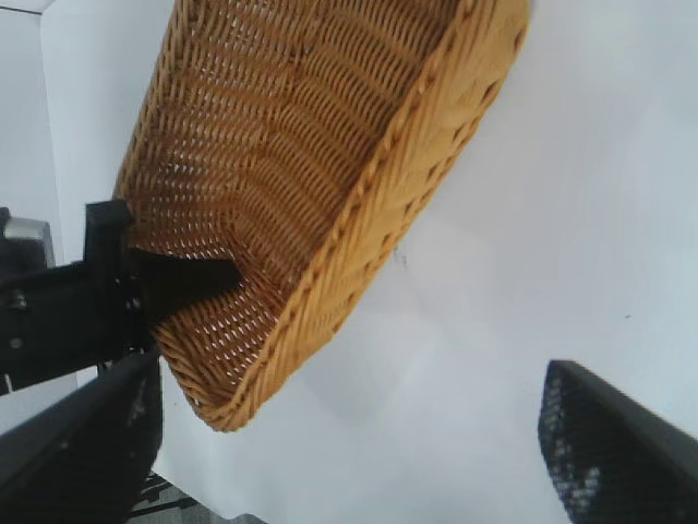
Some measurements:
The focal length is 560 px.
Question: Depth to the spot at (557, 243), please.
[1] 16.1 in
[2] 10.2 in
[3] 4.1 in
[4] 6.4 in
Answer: [2]

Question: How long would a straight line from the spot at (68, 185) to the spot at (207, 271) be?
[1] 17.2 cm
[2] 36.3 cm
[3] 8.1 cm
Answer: [2]

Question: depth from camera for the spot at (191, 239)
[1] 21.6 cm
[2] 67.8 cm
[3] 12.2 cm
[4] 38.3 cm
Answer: [4]

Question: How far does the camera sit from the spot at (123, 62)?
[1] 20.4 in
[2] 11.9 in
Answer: [1]

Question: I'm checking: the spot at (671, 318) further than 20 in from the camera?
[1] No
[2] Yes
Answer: [1]

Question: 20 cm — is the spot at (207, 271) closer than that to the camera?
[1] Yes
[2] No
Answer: [2]

